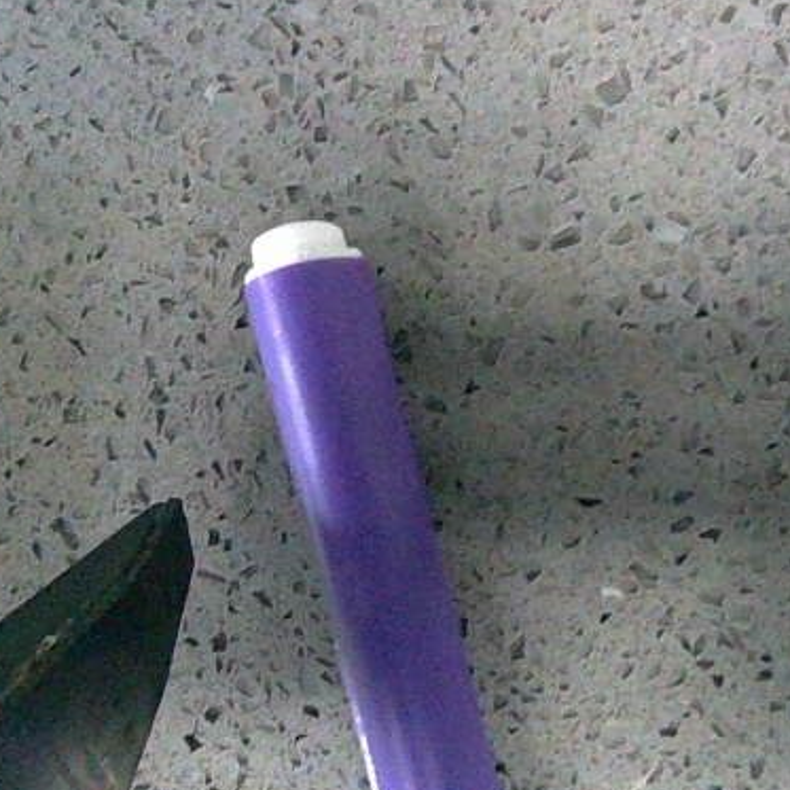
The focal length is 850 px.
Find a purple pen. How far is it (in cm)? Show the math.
Location: (308, 284)
Endpoints: (322, 559), (433, 531)
Size in the image = √((433 - 322)² + (559 - 531)²) = 114 px
Actual size ≈ 1.3 cm
Depth = focal length · actual size / size in the image = 850 · 1.3 / 114 = 9.7 cm
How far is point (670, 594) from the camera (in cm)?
10.1
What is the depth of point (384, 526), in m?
0.096
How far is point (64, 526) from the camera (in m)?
0.110
